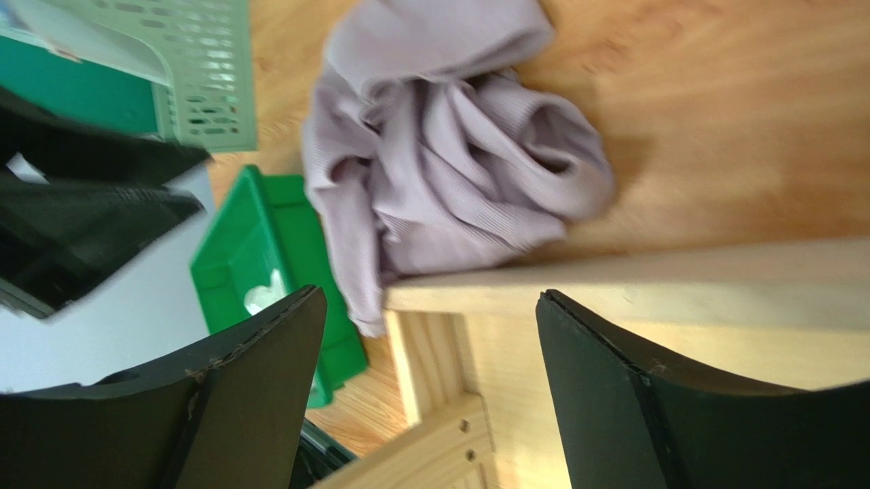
Operator: to reach the green tray @ (264, 223) do the jaws go right?
[A] No [B] Yes
Robot: [A]
Operator: Is the pink garment @ (454, 157) beyond where the jaws end up after a 2 inches advance along their pointing direction?
[A] Yes [B] No
Robot: [A]
Operator: How far laterally do the gripper fingers have to travel to be aligned with the pink garment @ (454, 157)? In inches, please.
Robot: Right by 0.5 inches.
Operator: Along the approach vector, what's the offset from the TCP to the green tray @ (264, 223)?
[A] 13.8 inches [B] 7.8 inches [C] 24.3 inches
Robot: [B]
